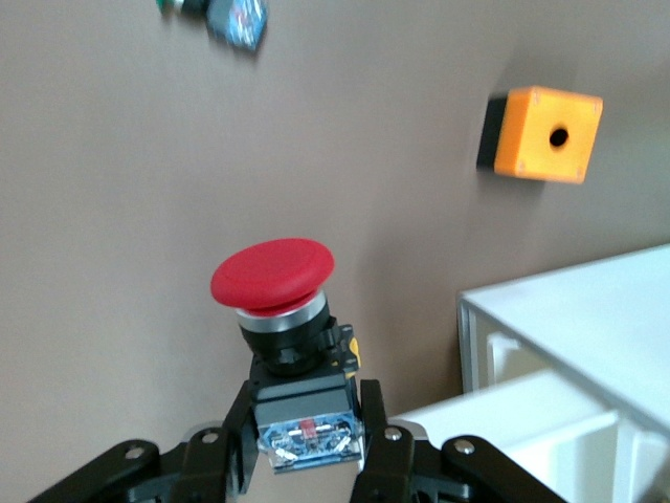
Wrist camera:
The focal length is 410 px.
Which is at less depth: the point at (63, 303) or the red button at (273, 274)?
red button at (273, 274)
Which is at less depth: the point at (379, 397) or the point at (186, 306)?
point at (379, 397)
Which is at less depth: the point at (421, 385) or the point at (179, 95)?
point at (179, 95)
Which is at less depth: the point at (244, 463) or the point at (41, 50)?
point at (244, 463)
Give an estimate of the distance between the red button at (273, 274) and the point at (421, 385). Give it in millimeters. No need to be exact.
399
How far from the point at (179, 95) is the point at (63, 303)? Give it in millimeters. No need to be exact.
213
